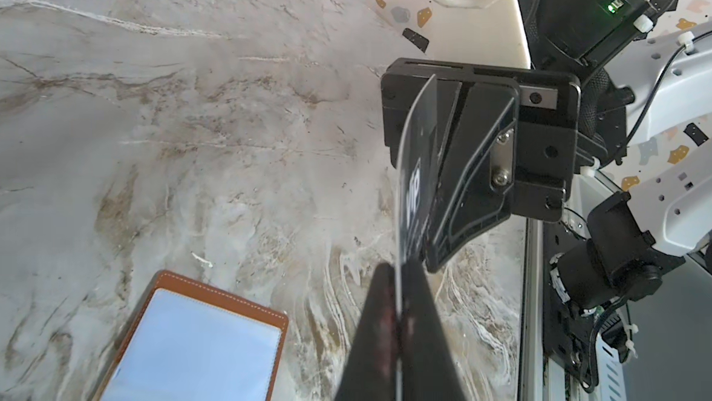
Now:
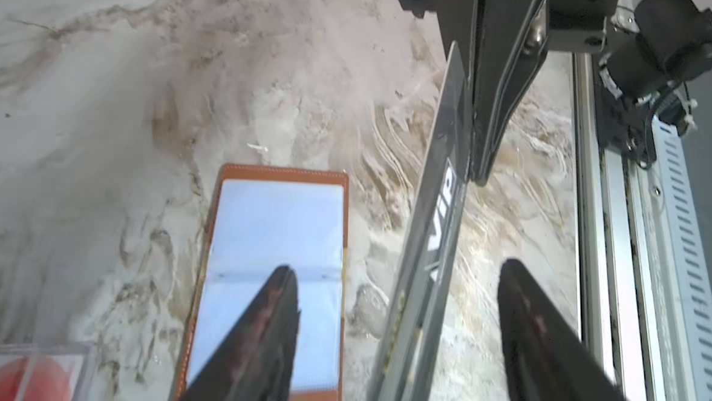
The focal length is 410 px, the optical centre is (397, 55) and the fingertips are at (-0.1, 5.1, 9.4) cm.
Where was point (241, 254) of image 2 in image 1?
[148, 386]
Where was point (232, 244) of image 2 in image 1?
[141, 370]
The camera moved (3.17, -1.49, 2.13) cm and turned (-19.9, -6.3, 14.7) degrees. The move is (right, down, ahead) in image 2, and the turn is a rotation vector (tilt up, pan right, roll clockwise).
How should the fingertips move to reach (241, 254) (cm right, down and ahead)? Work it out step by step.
Match in image 1: (148, 386)
Lens distortion: small, but non-square pixels can throw off triangulation
Depth by eye ≈ 28.8 cm
Right of the camera ≈ -10.9 cm
Down from the camera ≈ 13.0 cm
Offset = (right, down, depth) - fingertips = (-10.9, 13.0, 28.8) - (-0.1, 5.1, 9.4) = (-10.8, 7.9, 19.4) cm
Would the fingertips close on that exact spot? no
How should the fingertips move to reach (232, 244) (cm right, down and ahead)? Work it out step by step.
Match in image 1: (141, 370)
Lens distortion: small, but non-square pixels can throw off triangulation
Depth by eye ≈ 29.0 cm
Right of the camera ≈ -11.6 cm
Down from the camera ≈ 12.4 cm
Offset = (right, down, depth) - fingertips = (-11.6, 12.4, 29.0) - (-0.1, 5.1, 9.4) = (-11.5, 7.3, 19.6) cm
Would the fingertips close on that exact spot? no
